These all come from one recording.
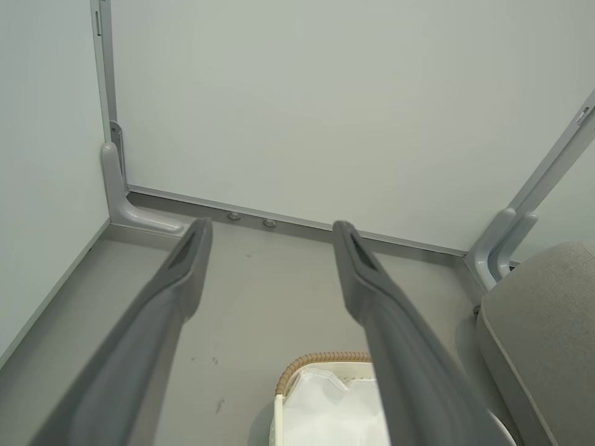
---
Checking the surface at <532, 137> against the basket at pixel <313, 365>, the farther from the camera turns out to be the surface at <532, 137>.
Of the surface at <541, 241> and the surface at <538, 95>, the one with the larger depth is the surface at <541, 241>.
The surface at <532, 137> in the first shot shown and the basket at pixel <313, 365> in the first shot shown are 687 mm apart.
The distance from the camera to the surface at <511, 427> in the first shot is 552 mm.
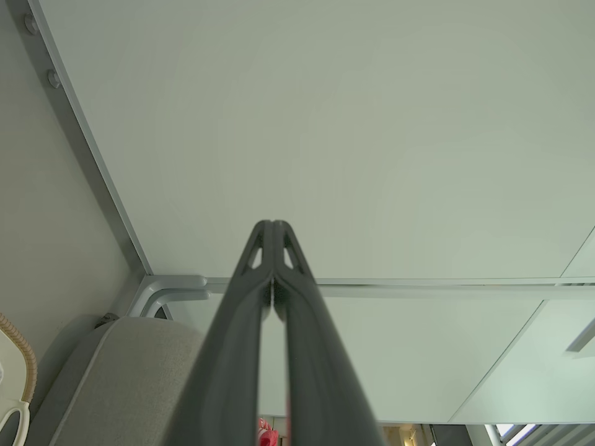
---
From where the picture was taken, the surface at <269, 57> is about 531 mm away.
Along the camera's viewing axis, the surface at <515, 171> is 618 mm out.
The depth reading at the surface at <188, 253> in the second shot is 769 mm.
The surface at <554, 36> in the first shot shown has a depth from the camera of 588 mm.
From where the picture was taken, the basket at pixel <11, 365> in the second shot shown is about 336 mm away.
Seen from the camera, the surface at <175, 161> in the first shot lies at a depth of 697 mm.
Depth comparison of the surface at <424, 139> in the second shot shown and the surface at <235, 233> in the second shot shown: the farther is the surface at <235, 233> in the second shot shown.
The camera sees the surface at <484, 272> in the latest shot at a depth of 760 mm.
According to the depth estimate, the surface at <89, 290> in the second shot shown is 676 mm from the camera.
